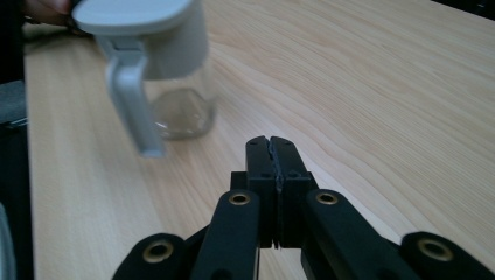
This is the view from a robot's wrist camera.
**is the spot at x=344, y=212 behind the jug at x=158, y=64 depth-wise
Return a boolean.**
False

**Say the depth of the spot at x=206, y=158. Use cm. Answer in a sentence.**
The spot at x=206, y=158 sits 22.6 centimetres from the camera.

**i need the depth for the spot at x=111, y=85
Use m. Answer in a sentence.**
In camera coordinates, the spot at x=111, y=85 has a depth of 0.161 metres.

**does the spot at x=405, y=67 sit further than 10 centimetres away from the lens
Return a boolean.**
True

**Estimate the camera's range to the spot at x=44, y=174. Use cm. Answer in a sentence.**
The spot at x=44, y=174 sits 22.0 centimetres from the camera.

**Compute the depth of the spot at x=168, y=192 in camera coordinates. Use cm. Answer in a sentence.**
Seen from the camera, the spot at x=168, y=192 lies at a depth of 20.5 centimetres.

